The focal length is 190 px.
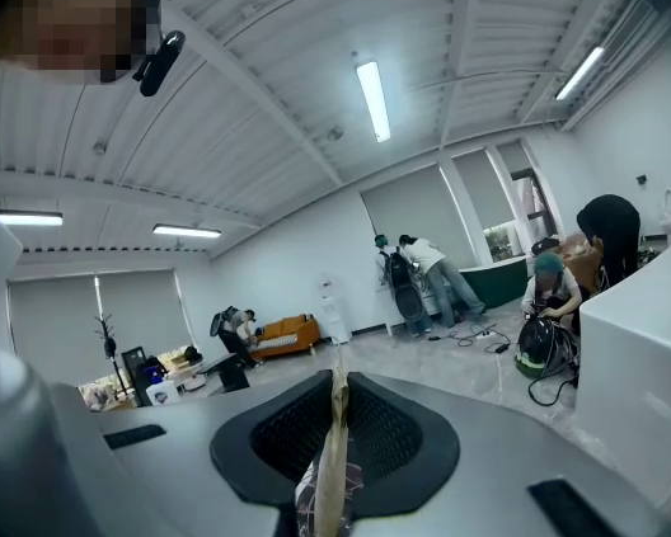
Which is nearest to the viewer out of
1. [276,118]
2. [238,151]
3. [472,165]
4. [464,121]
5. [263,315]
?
[276,118]

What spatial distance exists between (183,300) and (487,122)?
688.8 centimetres

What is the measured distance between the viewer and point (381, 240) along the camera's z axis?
103.14 inches

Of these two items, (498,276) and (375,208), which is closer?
(498,276)

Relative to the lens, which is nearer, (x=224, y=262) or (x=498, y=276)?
(x=498, y=276)

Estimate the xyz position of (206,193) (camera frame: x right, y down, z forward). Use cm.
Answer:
(-190.3, -112.2, 245.9)

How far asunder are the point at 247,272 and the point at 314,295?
1.729 meters

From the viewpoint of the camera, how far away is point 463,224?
2892 millimetres

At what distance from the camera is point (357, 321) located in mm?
3458

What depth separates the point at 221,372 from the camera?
13.91 inches

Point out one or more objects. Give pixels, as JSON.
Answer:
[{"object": "glass cup", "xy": [304, 509]}, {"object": "flat toothbrush pack", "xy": [328, 471]}]

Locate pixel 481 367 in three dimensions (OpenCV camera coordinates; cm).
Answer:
(117.8, 79.4, 120.9)

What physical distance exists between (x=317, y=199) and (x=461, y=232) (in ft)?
8.906

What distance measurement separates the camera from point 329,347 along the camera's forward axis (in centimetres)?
321.0

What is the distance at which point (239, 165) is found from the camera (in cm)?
222.5

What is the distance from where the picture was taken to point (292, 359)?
306.2 cm

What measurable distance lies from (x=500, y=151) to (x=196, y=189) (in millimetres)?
5048

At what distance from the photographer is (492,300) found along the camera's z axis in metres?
2.211
